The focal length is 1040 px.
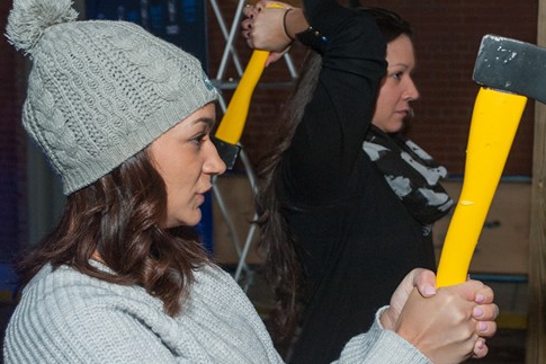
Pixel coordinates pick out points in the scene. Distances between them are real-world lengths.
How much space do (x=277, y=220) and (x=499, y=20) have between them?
6.69m

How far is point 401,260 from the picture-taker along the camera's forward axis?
2.52 meters

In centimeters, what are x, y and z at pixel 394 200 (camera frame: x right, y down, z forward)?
(31, 5, 263)

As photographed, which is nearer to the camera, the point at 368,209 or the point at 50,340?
the point at 50,340

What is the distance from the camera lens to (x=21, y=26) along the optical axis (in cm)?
150

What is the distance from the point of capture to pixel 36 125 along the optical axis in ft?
4.86

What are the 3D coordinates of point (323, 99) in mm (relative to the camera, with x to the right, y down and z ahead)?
(120, -194, 2464)

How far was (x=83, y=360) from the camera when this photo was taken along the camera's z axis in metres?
1.26

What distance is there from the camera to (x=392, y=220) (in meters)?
2.57

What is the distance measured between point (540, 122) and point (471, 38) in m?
6.44

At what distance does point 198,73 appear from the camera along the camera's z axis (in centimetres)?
153

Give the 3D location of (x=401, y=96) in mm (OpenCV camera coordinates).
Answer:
(355, -236, 2872)

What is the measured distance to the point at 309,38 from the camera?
2532 millimetres

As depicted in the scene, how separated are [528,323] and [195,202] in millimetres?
1545

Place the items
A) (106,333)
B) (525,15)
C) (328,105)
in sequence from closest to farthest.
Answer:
(106,333) → (328,105) → (525,15)

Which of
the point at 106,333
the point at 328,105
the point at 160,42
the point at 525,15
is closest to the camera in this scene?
the point at 106,333

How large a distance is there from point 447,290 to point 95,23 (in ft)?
2.01

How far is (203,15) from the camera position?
16.2ft

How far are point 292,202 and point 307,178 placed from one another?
11 centimetres

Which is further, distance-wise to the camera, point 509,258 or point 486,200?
point 509,258

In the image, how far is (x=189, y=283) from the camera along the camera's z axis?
1.49 meters

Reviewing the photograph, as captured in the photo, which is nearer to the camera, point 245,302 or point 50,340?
point 50,340

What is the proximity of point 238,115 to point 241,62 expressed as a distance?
629 cm
